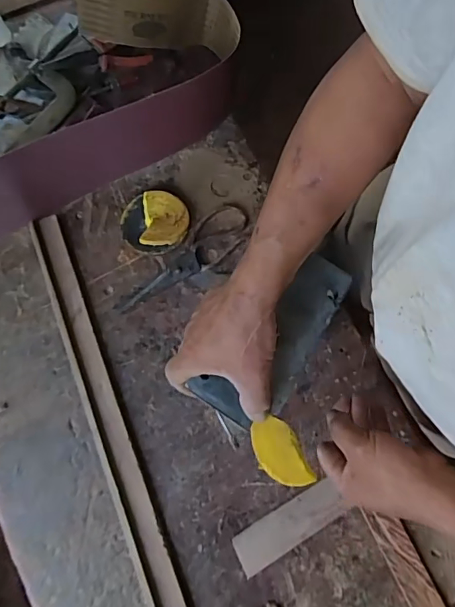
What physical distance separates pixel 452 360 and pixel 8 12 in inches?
32.15

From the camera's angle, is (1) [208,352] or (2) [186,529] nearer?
(1) [208,352]

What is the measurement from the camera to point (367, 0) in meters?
0.275

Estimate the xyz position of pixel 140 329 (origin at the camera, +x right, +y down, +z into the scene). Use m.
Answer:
(-0.109, 0.021, 0.653)

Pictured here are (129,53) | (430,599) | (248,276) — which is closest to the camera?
(248,276)

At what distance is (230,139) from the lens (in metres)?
0.673

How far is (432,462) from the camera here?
0.446 meters

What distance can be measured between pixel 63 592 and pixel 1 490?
131mm

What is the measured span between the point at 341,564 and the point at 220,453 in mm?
183

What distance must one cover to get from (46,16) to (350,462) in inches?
30.43

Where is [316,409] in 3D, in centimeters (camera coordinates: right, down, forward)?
(11.8, 12.1, 63.4)

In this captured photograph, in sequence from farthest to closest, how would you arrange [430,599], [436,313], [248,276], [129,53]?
[129,53] > [430,599] > [248,276] > [436,313]

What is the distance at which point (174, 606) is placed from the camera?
0.610 meters

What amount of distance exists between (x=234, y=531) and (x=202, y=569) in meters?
0.050

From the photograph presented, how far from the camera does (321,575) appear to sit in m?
0.612

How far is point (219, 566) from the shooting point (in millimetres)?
619

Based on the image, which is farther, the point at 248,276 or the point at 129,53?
the point at 129,53

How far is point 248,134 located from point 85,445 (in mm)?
1037

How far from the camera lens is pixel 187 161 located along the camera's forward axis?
26.46 inches

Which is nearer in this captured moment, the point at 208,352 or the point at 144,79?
the point at 208,352

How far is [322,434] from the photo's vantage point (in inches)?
24.71

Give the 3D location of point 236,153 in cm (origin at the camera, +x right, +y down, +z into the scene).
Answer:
(1.5, -23.1, 66.7)

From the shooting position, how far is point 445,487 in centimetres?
42.5
